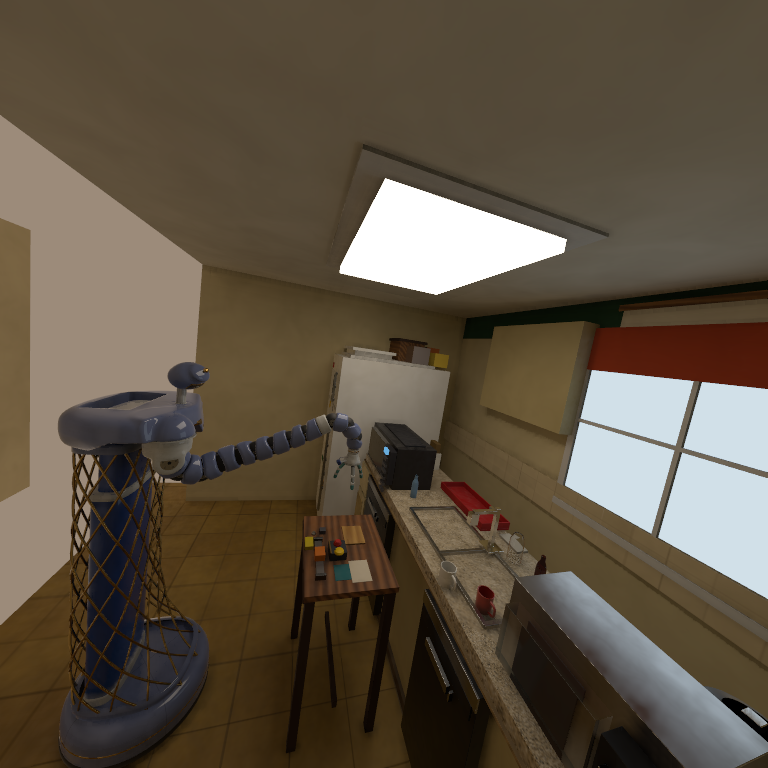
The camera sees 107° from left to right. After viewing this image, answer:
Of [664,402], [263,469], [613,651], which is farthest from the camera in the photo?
[263,469]

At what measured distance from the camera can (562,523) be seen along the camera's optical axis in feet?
7.072

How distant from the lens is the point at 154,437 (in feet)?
3.512

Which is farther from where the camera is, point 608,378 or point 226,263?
point 226,263

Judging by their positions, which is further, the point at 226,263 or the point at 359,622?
the point at 226,263

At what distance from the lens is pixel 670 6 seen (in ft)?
1.428

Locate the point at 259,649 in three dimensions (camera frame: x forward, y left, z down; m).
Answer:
(1.782, 0.785, 1.673)

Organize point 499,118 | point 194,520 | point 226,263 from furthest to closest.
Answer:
point 194,520
point 226,263
point 499,118

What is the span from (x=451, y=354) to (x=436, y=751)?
329.0 cm

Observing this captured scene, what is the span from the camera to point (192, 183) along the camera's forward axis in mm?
1216

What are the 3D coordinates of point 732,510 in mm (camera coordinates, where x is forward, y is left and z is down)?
(1339, -1650, 599)

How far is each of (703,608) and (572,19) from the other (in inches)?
90.27

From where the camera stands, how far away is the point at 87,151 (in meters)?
1.088

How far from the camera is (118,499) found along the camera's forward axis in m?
1.148

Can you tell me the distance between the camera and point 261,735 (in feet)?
4.603

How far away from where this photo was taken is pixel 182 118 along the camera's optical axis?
2.736 feet

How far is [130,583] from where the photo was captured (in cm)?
133.0

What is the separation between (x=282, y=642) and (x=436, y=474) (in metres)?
1.614

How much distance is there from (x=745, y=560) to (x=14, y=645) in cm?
383.1

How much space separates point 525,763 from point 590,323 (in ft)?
7.246

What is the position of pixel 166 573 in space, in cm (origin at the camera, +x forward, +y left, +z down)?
(221.5, 170.4, 148.5)

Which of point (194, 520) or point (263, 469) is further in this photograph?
point (263, 469)

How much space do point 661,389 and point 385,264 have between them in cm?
178.2
